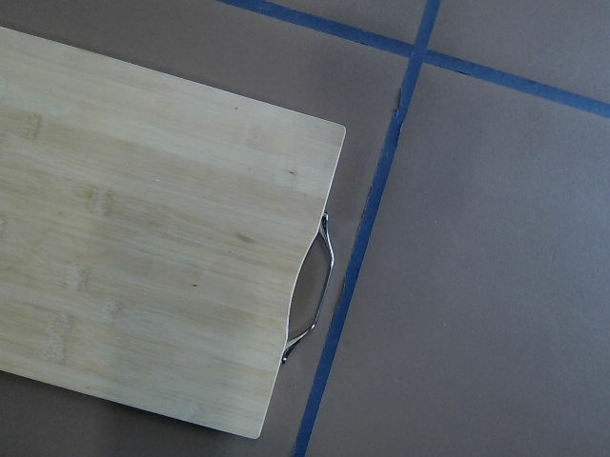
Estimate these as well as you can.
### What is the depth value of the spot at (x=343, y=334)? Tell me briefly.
The spot at (x=343, y=334) sits 0.338 metres from the camera.

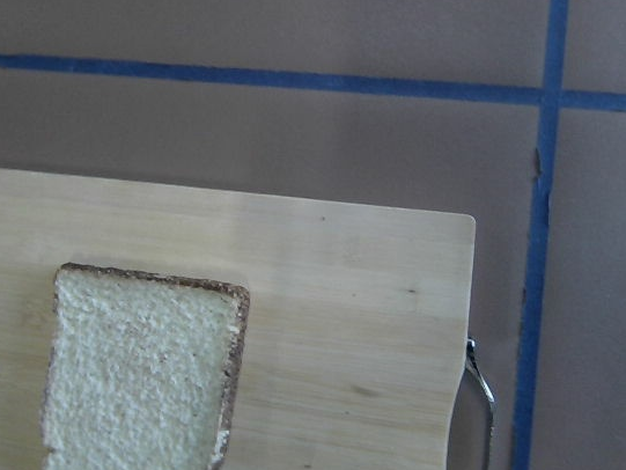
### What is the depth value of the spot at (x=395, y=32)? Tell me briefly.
The spot at (x=395, y=32) sits 0.311 metres from the camera.

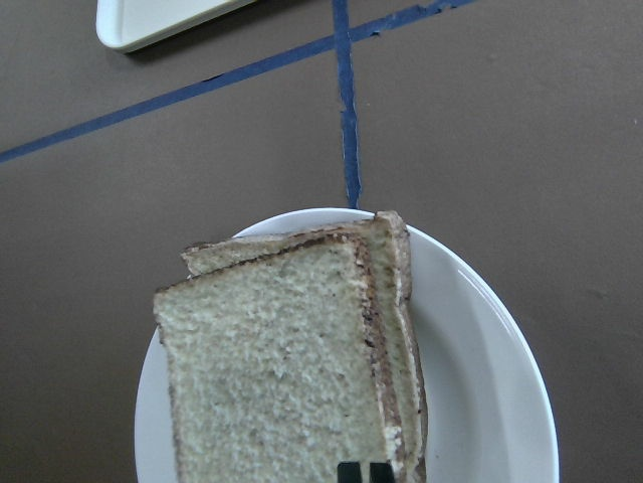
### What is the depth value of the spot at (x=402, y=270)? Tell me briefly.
The spot at (x=402, y=270) sits 0.185 metres from the camera.

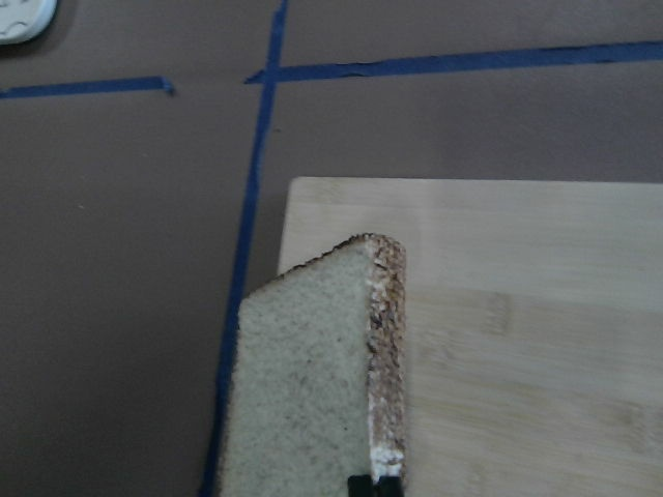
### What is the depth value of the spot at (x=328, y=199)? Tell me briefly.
The spot at (x=328, y=199) sits 0.268 metres from the camera.

